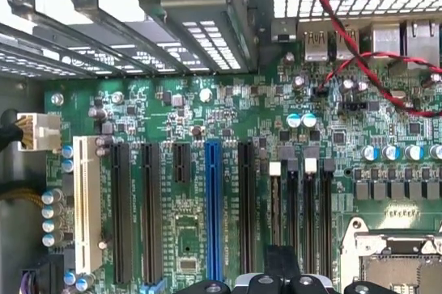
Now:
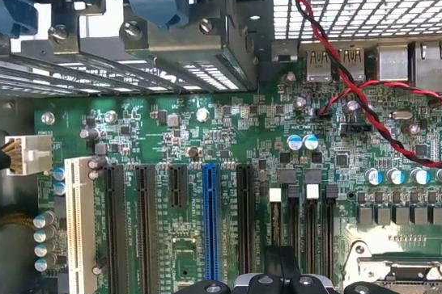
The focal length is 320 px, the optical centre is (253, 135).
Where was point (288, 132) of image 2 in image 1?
[287, 111]
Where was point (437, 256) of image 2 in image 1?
[431, 231]
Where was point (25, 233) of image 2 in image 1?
[33, 210]
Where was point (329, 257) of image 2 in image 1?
[327, 232]
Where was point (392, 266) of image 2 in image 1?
[388, 240]
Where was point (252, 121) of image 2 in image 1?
[253, 101]
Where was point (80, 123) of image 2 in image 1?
[88, 104]
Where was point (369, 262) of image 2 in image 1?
[366, 237]
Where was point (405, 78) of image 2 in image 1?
[398, 55]
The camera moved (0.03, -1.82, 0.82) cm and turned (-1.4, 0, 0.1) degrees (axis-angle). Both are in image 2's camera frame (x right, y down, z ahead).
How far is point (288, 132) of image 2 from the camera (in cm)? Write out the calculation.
Match in image 1: (287, 111)
Lens distortion: small
With the camera's turn undone = (287, 111) rotated by (1.4, 0, -0.1) degrees = (287, 103)
Disparity in y = 103 - 132 = -29 px
Pixels from centre = 103 - 135 = -32 px
Depth = (focal length × move down - pixels from centre × move ahead) / disparity = (320 × (-1.82) - (-32) × 0.82) / (-29) = (-582.4 - (-26.24)) / (-29) = -556.16 / (-29) = 19.2 cm
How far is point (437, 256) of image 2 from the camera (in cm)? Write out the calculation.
Match in image 1: (431, 231)
Lens distortion: small
With the camera's turn undone = (431, 231) rotated by (1.4, 0, -0.1) degrees = (430, 222)
Disparity in y = 222 - 256 = -34 px
Pixels from centre = 222 - 135 = 87 px
Depth = (focal length × move down - pixels from centre × move ahead) / disparity = (320 × (-1.82) - 87 × 0.82) / (-34) = (-582.4 - 71.34) / (-34) = -653.74 / (-34) = 19.2 cm
